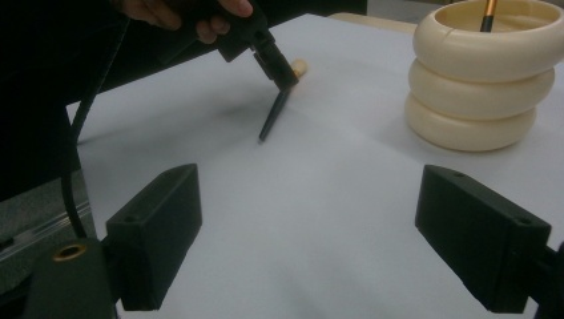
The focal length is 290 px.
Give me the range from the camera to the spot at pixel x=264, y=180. approx. 0.264 meters
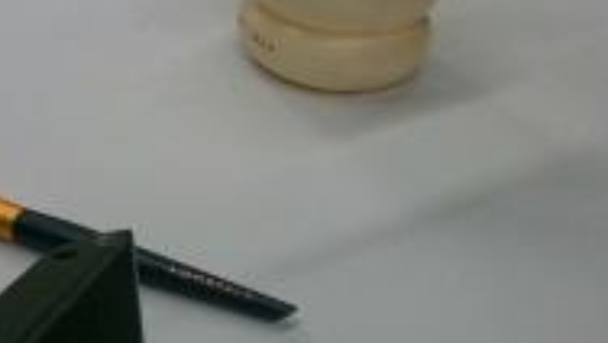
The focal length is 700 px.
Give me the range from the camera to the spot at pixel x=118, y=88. approx. 0.347 meters
